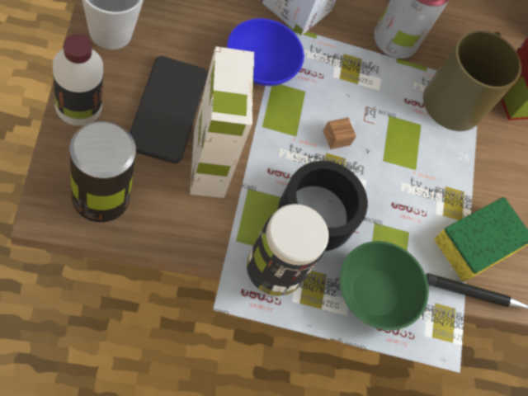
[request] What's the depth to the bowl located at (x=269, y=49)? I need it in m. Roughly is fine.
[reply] 1.01m from the camera.
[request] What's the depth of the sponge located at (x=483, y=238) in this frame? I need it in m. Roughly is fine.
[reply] It's 0.92m away.
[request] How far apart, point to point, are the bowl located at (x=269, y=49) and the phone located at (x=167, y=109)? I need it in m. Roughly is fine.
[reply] Estimated: 0.17m.
